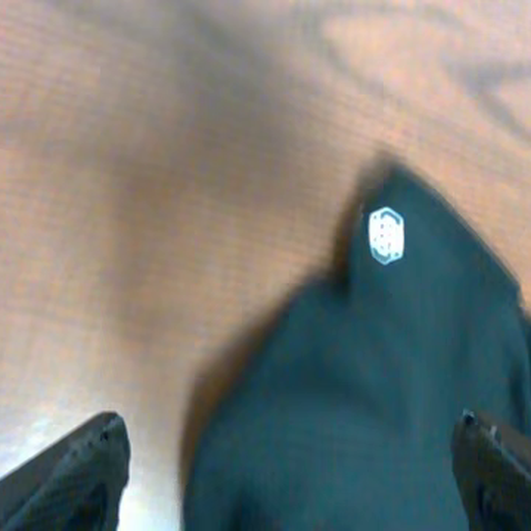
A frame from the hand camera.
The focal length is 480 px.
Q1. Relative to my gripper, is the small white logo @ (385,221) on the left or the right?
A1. Right

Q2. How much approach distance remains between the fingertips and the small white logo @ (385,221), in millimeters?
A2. Around 162 millimeters

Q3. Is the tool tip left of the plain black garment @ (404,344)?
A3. Yep

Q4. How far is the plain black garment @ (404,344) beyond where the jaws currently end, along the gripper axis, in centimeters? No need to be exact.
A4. Around 13 centimeters

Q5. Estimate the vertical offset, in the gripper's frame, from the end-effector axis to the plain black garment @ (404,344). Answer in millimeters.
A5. 70 millimeters down

